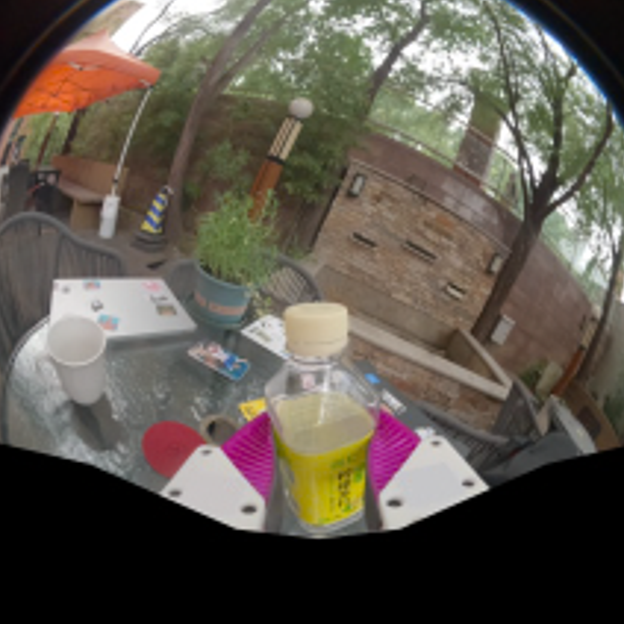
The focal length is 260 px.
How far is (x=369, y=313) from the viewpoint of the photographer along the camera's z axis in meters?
3.43

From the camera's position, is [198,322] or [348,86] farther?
[348,86]

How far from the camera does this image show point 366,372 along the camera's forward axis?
1.902ft

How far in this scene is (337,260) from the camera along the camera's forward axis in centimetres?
326.8

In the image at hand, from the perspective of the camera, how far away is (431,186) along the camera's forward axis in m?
2.83

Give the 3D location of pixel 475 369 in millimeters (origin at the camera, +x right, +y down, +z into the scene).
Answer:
(1908, 690, 2522)

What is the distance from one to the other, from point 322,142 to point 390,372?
227.6 cm

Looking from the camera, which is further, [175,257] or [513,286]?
[513,286]

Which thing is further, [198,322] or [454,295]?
[454,295]

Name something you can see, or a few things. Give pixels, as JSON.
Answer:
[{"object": "bottle", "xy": [322, 419]}]

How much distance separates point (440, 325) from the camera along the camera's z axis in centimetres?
335.8

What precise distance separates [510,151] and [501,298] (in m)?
2.33

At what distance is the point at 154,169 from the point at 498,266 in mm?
5060

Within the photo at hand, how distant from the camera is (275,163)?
6.929ft

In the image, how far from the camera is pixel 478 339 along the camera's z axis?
328.0 centimetres

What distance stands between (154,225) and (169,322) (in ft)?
8.98

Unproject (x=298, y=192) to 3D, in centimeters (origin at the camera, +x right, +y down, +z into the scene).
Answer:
(-14.7, -125.5, 251.0)

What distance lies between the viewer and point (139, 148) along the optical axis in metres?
2.44
